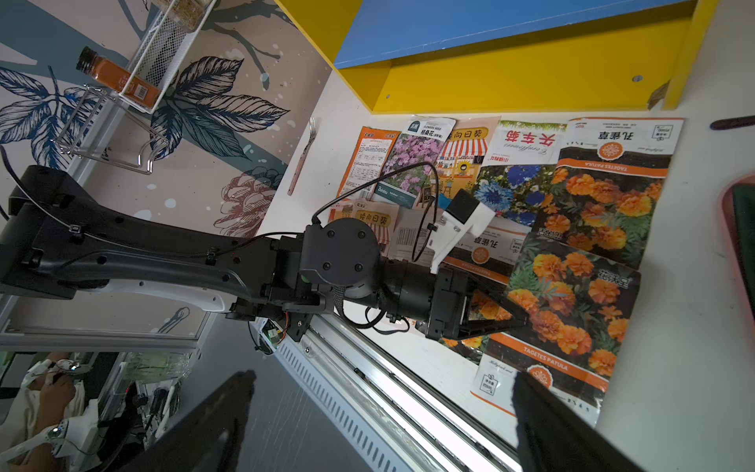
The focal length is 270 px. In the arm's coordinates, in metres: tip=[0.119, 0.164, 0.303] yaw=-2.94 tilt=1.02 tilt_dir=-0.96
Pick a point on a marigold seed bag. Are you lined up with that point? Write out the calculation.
Marigold seed bag: at (573, 311)
Spot straight below the gripper: (514, 372)
Gap right in the picture: about 0.072 m
Gap up in the picture: about 0.055 m
Picture right, in the arm's axes = (cos(yaw), sin(yaw)) = (cos(-2.94), sin(-2.94)) = (-0.980, -0.200)
Picture up, in the arm's axes = (-sin(yaw), cos(yaw)) = (0.200, -0.980)
Move = gap right * picture right + gap up * picture up = 0.072 * (-0.980, -0.200) + 0.055 * (0.200, -0.980) = (-0.060, -0.068) m
New position = tip + move = (0.119, 0.164) + (-0.060, -0.068) = (0.059, 0.096) m
Length of the move = sqrt((-0.060)^2 + (-0.068)^2) = 0.091 m
Lined up (within 0.02 m)? 0.091 >= 0.02, so no
